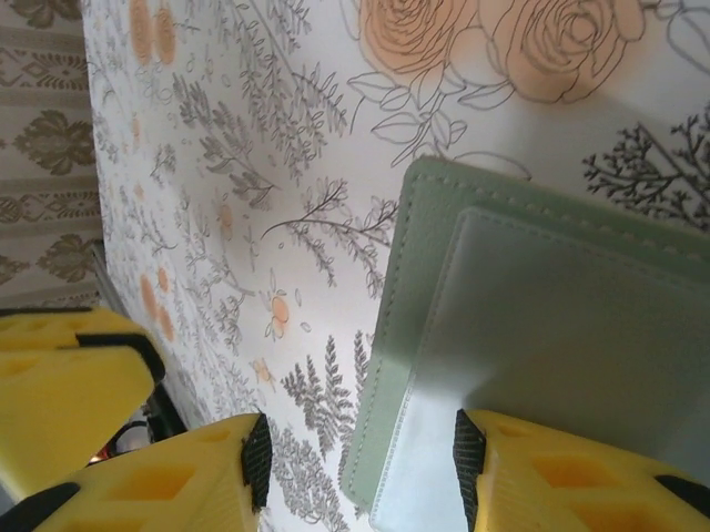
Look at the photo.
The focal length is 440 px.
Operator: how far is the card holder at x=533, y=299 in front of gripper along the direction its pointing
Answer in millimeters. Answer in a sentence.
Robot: The fingertips would come level with the card holder at x=533, y=299 after a forward move of 8 mm.
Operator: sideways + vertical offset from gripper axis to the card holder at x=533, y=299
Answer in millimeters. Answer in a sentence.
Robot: In the gripper's frame, pointing the fingers straight at the card holder at x=533, y=299 calls for a shift of 35 mm right and 27 mm up.
